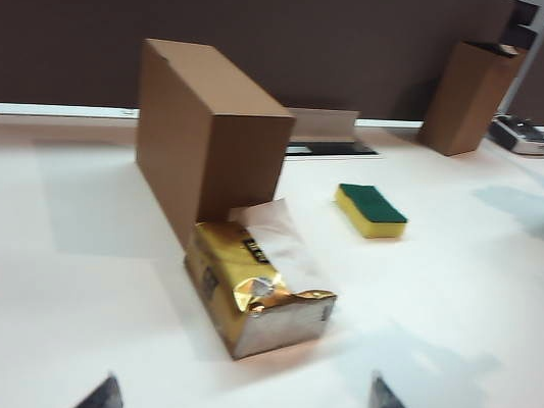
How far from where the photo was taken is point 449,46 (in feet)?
3.436

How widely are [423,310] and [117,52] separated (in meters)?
0.571

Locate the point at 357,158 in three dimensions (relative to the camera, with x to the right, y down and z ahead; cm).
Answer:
(17.0, -9.0, 91.3)

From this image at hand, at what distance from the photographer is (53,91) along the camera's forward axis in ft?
2.320

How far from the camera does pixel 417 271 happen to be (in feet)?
1.998

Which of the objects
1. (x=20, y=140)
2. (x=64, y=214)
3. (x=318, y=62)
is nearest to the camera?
(x=64, y=214)

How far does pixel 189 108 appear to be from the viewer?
0.477m

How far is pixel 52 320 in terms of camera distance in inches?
15.89

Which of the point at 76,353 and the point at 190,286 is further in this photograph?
the point at 190,286

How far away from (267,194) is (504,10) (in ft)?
2.863

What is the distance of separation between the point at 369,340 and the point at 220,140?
0.253 metres

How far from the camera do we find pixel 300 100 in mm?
940

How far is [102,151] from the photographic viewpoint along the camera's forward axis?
68.3 centimetres

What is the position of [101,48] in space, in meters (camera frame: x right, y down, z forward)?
(-0.252, -0.231, 0.703)

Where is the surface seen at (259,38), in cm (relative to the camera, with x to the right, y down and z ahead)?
(-2.1, -28.9, 81.3)

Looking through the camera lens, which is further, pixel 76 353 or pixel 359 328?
pixel 359 328

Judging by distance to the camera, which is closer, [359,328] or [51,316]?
[51,316]

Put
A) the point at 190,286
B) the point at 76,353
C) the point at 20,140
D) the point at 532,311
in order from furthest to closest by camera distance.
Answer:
the point at 20,140 → the point at 532,311 → the point at 190,286 → the point at 76,353

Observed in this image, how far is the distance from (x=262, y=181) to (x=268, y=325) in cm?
16.0

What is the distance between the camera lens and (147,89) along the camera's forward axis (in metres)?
0.596

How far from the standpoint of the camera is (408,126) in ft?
3.893

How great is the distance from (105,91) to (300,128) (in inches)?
14.66

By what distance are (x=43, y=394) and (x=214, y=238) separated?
19.2cm
